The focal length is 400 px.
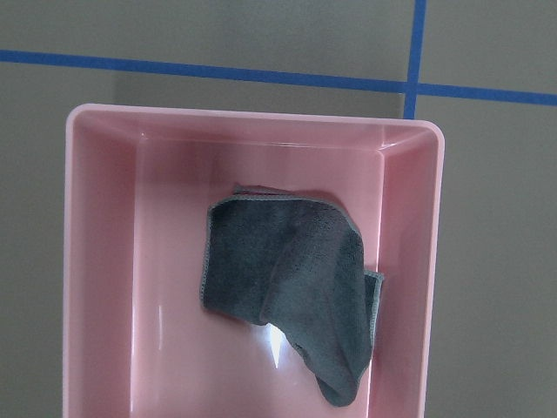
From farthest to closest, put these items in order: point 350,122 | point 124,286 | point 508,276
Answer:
1. point 508,276
2. point 124,286
3. point 350,122

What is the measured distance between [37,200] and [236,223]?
0.183 meters

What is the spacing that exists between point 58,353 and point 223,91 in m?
0.288

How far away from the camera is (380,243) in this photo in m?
0.371

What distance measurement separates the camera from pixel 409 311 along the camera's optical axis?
30.4cm

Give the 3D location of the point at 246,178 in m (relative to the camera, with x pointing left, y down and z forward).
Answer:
(0.030, -0.026, 0.365)

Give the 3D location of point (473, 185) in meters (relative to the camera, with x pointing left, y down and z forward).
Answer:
(-0.178, -0.020, 0.369)

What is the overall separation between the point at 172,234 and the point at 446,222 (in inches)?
9.90

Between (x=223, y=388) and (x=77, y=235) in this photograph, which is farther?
(x=223, y=388)

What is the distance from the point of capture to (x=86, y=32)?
357 mm

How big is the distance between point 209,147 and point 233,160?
2.5 centimetres

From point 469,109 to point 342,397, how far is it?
0.282 meters

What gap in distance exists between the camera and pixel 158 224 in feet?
1.200

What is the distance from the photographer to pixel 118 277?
0.340 m

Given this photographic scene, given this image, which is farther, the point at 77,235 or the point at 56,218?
the point at 56,218

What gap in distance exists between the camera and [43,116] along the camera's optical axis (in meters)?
0.362

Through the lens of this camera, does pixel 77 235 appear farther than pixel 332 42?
No

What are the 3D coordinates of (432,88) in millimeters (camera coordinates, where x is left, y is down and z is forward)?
(-138, -108, 363)

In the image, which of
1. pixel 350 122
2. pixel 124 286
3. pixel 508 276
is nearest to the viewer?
pixel 350 122

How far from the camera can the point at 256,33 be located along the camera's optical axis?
0.358 metres

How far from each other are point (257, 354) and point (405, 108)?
26.4 centimetres

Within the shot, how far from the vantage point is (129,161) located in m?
0.348

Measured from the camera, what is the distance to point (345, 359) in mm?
359
